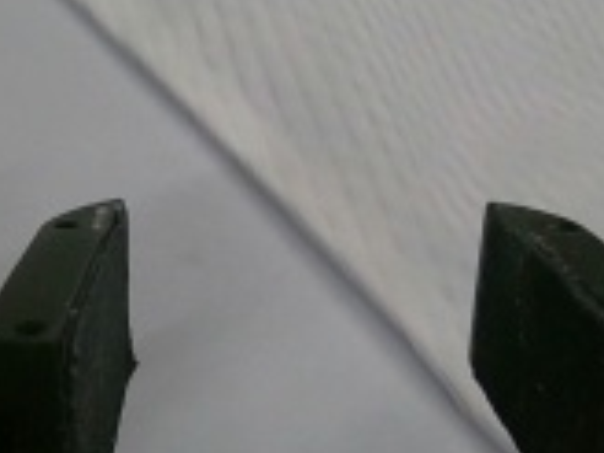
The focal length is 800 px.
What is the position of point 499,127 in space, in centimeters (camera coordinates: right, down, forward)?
(4.6, -2.4, 19.6)

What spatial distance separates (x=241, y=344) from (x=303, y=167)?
0.04 meters

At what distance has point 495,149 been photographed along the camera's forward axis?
7.59 inches

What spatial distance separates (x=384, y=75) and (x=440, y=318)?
0.196ft

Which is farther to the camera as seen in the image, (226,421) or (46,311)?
(226,421)

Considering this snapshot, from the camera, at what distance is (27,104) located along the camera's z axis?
0.499 ft

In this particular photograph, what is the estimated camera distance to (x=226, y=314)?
14.8 centimetres

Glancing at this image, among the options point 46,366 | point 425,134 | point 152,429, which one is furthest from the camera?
point 425,134

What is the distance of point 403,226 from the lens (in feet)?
0.57

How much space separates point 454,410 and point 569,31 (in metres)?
0.12

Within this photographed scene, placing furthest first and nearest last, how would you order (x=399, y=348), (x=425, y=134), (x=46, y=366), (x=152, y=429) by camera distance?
(x=425, y=134) → (x=399, y=348) → (x=152, y=429) → (x=46, y=366)

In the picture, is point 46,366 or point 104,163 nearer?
point 46,366

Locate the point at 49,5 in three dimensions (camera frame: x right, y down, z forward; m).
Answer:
(-0.053, -0.046, 0.164)

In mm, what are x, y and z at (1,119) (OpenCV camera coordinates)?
(-57, -20, 149)

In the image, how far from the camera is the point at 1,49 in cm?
15.6

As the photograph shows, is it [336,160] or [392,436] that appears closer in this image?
[392,436]

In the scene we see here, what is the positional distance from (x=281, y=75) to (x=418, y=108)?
3.4 centimetres

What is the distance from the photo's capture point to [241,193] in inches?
6.32

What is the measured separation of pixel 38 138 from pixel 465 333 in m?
0.09

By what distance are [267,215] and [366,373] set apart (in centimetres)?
3.7

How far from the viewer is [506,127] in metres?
0.20

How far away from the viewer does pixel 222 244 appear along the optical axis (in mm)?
154

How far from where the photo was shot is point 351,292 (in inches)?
6.32
